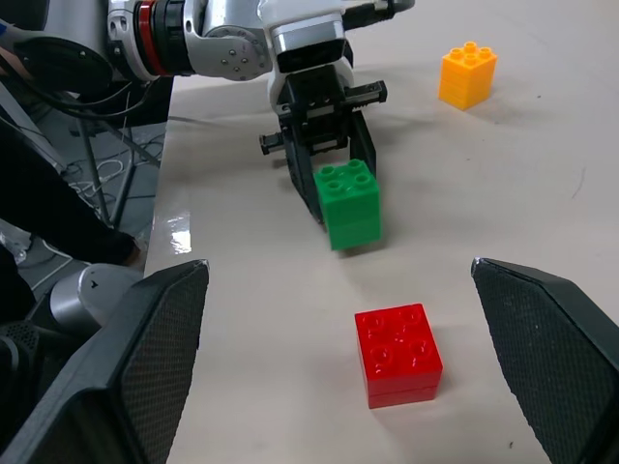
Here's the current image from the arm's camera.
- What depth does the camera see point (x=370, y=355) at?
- 16.1 centimeters
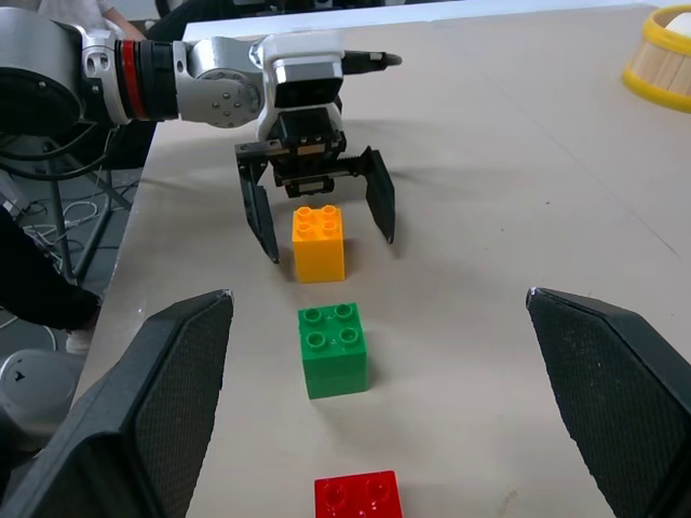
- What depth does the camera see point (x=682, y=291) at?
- 26.6 centimeters
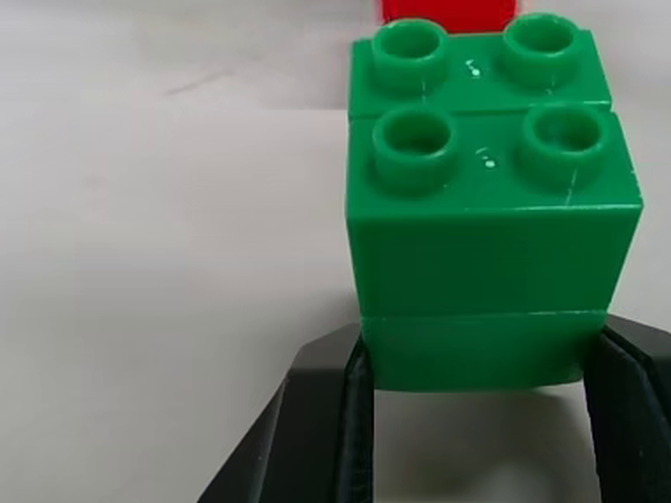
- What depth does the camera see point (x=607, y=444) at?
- 8.6 centimeters
